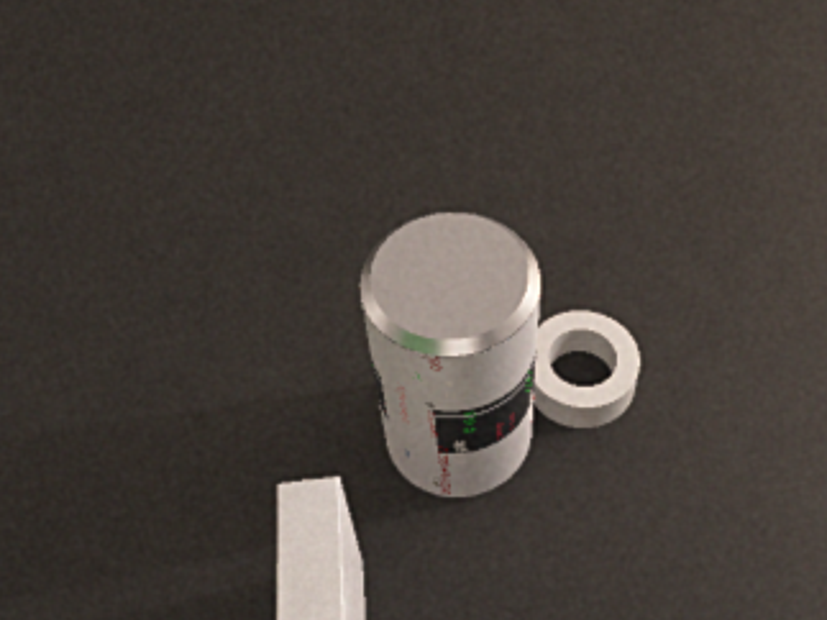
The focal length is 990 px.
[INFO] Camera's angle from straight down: 35 deg
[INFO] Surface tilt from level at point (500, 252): 0 deg
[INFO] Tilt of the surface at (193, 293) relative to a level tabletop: 0 deg
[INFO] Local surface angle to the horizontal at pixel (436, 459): 90 deg
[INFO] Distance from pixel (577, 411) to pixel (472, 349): 12 cm
